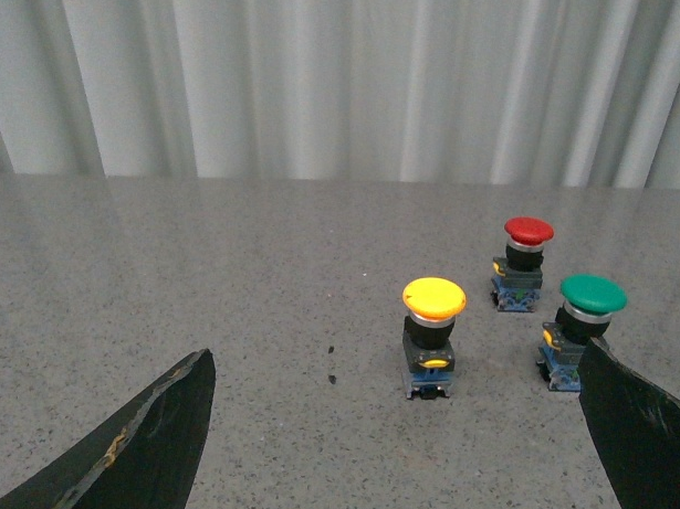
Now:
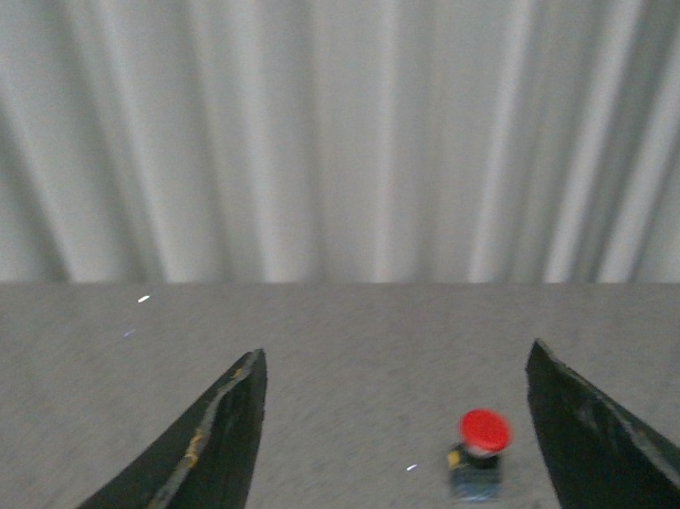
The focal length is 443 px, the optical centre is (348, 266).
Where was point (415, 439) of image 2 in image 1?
[451, 278]
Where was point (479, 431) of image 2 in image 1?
[523, 232]
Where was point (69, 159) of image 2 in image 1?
[108, 42]
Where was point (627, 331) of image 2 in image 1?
[645, 219]
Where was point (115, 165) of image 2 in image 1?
[152, 53]
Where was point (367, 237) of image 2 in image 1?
[395, 134]
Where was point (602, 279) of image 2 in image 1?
[618, 187]
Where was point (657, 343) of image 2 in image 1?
[674, 227]
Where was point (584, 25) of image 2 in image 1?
out of view
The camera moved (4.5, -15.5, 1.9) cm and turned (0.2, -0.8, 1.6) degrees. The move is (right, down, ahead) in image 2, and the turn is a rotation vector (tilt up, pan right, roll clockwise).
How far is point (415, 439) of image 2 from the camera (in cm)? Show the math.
In image 1: (451, 278)
Lens distortion: small
Without the rotation = (451, 278) rotated by (-0.2, 0.8, -1.6) degrees = (458, 277)
Parallax in y = 277 − 439 = -162 px
Pixels from centre = 277 − 266 = 11 px
Depth = (focal length × move down − pixels from centre × move ahead) ÷ parallax = (443 × (-15.5) − 11 × 1.9) ÷ (-162) = (-6866.5 − 20.9) ÷ (-162) = -6887.4 ÷ (-162) = 42.5 cm
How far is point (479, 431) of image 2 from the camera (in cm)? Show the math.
In image 1: (523, 232)
Lens distortion: small
Without the rotation = (523, 232) rotated by (-0.2, 0.8, -1.6) degrees = (529, 228)
Parallax in y = 228 − 431 = -203 px
Pixels from centre = 228 − 266 = -38 px
Depth = (focal length × move down − pixels from centre × move ahead) ÷ parallax = (443 × (-15.5) − (-38) × 1.9) ÷ (-203) = (-6866.5 − (-72.2)) ÷ (-203) = -6794.3 ÷ (-203) = 33.5 cm
